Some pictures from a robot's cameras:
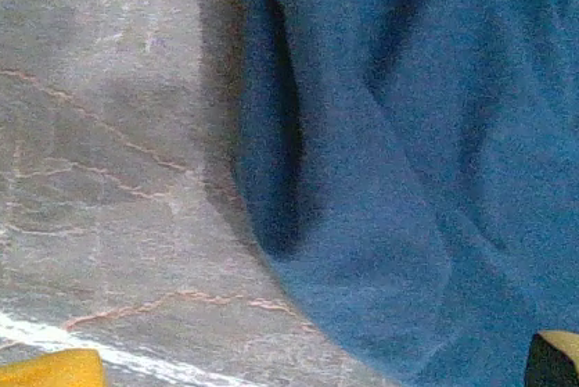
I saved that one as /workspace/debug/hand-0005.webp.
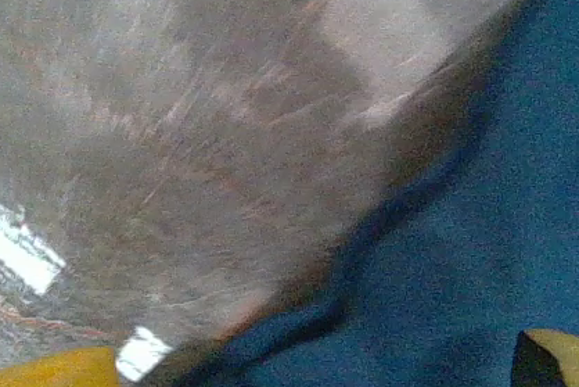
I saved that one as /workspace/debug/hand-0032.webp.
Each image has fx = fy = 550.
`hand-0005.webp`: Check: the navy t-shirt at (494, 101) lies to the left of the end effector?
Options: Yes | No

No

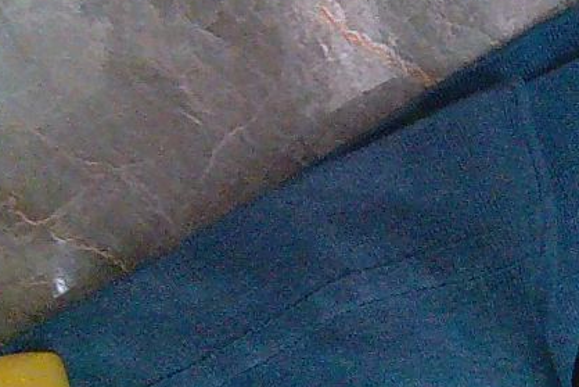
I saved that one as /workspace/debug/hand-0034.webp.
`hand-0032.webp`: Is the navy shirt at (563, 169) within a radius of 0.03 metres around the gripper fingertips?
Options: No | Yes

No

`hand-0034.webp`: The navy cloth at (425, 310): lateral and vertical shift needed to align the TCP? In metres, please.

right 0.019 metres and up 0.010 metres

